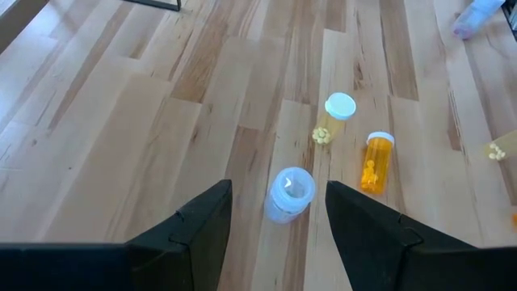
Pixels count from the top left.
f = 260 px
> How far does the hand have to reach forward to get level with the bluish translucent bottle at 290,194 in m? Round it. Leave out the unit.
0.08
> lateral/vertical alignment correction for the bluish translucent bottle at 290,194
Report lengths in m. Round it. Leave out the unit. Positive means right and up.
0.01, -0.05
